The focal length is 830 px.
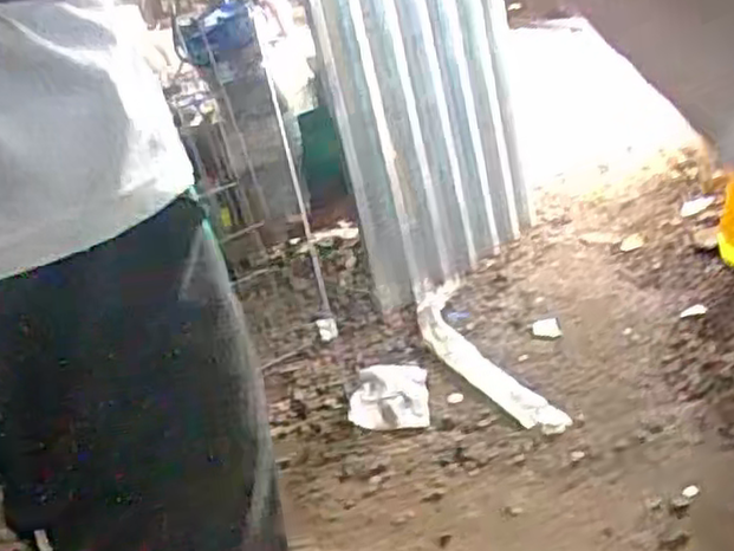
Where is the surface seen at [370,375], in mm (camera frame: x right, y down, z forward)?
(8, 212, 1775)

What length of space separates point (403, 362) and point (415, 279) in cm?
24.3

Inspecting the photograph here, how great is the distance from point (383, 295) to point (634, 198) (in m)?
0.887

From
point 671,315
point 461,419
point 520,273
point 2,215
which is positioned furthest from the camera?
point 520,273

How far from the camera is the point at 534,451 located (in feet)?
5.014

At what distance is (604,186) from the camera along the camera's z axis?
251.6cm

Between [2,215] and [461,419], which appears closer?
[2,215]

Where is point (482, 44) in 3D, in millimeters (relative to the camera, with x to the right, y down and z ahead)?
(289, -577, 2087)

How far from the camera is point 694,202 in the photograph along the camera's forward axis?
2249 mm

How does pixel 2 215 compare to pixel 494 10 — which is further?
pixel 494 10

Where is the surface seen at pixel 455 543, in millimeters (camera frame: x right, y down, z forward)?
(144, 435, 1359)

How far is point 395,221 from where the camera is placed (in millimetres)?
1921

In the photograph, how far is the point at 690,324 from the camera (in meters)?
1.772

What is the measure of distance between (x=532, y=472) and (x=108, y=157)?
1.192 meters

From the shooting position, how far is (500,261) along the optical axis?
2.121m

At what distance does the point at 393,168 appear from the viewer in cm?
190.9

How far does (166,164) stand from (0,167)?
11.5cm

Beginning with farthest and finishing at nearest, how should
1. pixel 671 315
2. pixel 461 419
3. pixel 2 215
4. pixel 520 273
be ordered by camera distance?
pixel 520 273, pixel 671 315, pixel 461 419, pixel 2 215

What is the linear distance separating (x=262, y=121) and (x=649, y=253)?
985 mm

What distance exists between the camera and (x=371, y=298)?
1983 millimetres

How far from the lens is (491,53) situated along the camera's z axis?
2.132 metres

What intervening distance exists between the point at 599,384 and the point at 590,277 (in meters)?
0.417

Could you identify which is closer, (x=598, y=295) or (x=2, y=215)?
(x=2, y=215)
